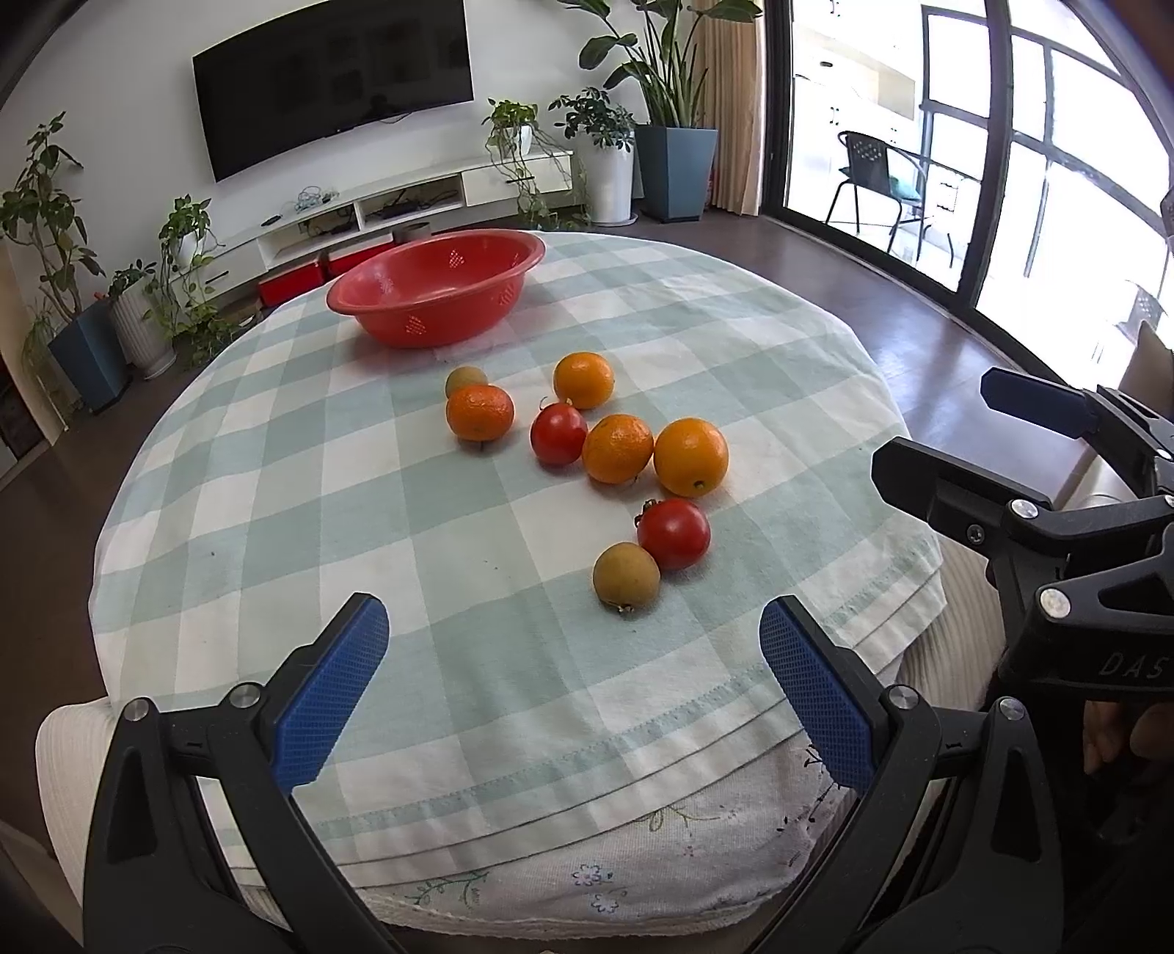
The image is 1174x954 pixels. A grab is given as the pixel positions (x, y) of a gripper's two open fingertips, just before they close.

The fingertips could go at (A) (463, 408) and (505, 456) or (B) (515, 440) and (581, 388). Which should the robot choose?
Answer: A

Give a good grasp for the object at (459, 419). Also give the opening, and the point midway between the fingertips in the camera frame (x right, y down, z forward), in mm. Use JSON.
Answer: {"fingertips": [[445, 457], [520, 404]], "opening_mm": 62, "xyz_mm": [-52, -25, 265]}

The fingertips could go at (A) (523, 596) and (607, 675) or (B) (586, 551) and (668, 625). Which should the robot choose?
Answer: B

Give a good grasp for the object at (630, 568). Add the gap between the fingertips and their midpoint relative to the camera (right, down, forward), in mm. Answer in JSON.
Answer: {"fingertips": [[568, 583], [685, 588]], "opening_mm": 49, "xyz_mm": [23, 48, 186]}

